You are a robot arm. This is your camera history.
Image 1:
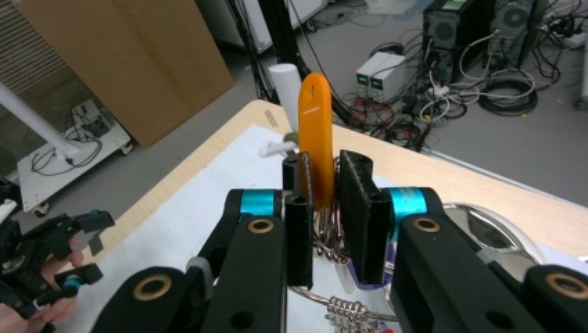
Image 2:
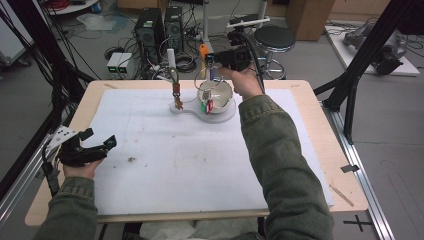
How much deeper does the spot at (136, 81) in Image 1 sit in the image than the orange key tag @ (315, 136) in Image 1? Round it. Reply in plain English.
The depth of the spot at (136, 81) in Image 1 exceeds that of the orange key tag @ (315, 136) in Image 1 by 158 centimeters.
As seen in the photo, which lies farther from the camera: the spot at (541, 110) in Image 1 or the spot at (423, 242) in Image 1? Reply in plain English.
Given the spot at (541, 110) in Image 1 and the spot at (423, 242) in Image 1, the farther one from the lens is the spot at (541, 110) in Image 1.
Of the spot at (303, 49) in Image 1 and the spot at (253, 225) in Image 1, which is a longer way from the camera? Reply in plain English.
When the spot at (303, 49) in Image 1 and the spot at (253, 225) in Image 1 are compared by camera distance, the farther is the spot at (303, 49) in Image 1.
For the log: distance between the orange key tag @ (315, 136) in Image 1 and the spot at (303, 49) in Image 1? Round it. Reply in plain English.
Taking depth into account, the orange key tag @ (315, 136) in Image 1 and the spot at (303, 49) in Image 1 are 226 centimeters apart.
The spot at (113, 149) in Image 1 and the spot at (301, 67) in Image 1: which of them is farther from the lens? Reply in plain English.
Between the spot at (113, 149) in Image 1 and the spot at (301, 67) in Image 1, the object deeper in the scene is the spot at (113, 149) in Image 1.
